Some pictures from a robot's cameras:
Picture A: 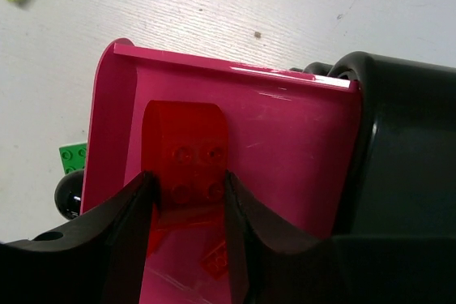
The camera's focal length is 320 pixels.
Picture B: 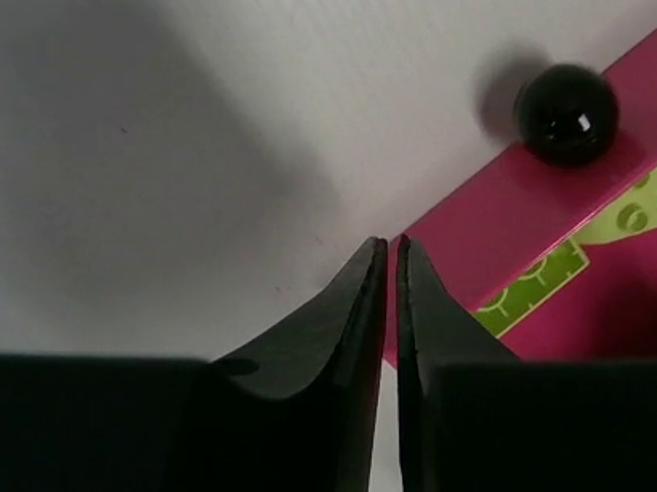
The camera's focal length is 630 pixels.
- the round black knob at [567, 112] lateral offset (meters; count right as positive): 0.048
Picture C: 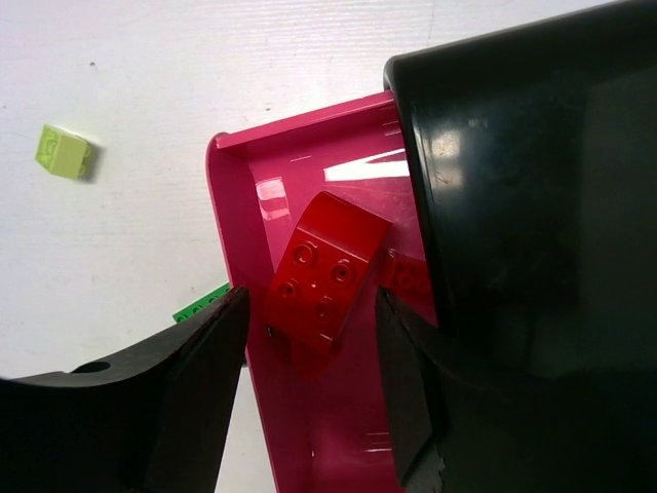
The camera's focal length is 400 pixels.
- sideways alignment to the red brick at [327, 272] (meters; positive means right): 0.006
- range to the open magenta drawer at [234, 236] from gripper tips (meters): 0.042
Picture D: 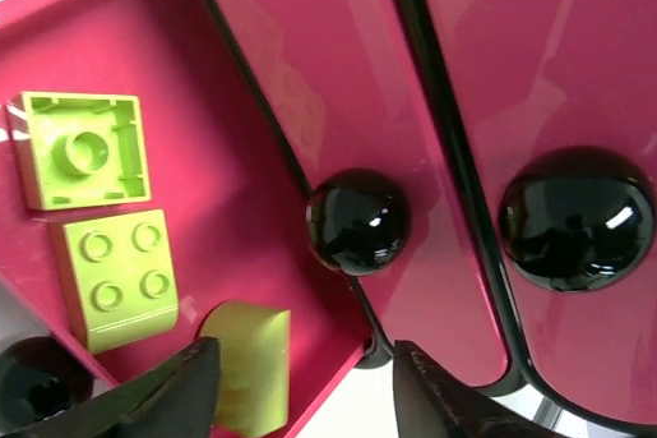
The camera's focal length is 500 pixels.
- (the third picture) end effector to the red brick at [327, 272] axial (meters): 0.007
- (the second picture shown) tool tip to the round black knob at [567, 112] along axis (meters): 0.044
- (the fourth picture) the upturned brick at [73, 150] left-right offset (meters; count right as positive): -0.066
